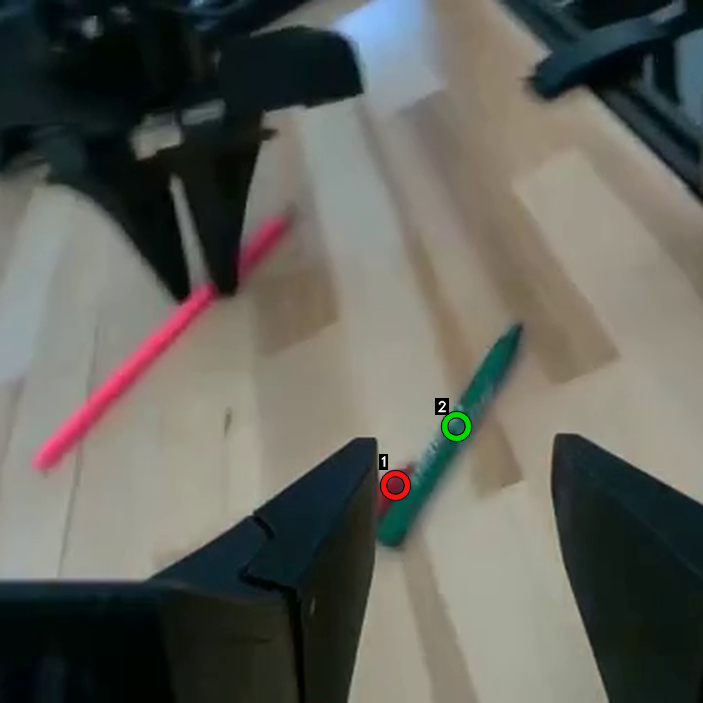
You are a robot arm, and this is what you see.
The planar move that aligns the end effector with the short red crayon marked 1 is 0.6 in left and 2.1 in down.
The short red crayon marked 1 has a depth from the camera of 8.1 in.
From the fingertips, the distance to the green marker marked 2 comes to 4.0 in.
